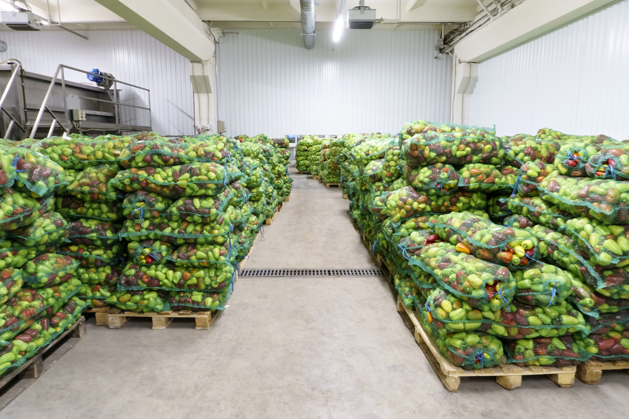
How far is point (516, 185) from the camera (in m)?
3.061
